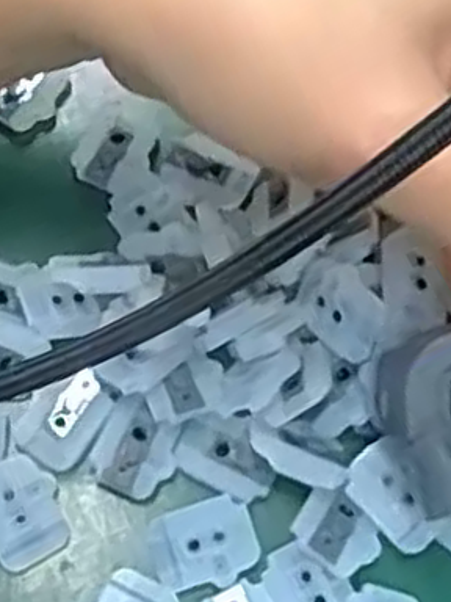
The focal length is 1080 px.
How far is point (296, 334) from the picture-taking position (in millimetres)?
229

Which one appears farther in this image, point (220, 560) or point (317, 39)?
point (220, 560)

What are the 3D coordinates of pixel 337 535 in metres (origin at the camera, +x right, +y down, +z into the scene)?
(0.023, 0.047, 0.225)

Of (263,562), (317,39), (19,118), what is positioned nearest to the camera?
(317,39)

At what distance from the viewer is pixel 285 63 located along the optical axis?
0.561ft

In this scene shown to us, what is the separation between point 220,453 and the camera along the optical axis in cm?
23.2

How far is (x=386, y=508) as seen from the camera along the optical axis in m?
0.230

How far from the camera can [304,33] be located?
0.559 ft

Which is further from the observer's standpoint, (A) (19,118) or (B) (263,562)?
(A) (19,118)

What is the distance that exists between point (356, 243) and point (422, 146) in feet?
0.249

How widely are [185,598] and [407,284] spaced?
0.081 meters

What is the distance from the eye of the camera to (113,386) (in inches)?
9.03

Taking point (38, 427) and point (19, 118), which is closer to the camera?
point (38, 427)

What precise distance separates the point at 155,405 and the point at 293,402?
0.096ft

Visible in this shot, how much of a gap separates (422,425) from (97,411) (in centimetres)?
6.8

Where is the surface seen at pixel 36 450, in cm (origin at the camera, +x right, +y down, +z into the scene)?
(-4.0, 3.2, 23.0)

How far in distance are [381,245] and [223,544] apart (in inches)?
2.83

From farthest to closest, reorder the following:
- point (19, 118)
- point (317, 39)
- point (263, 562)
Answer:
point (19, 118)
point (263, 562)
point (317, 39)

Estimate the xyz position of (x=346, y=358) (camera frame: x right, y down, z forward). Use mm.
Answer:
(26, 12, 234)

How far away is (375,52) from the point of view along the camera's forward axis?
17.2 cm

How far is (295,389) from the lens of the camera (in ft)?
0.750

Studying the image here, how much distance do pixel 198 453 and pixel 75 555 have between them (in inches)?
1.30

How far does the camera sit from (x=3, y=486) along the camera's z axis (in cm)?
22.4
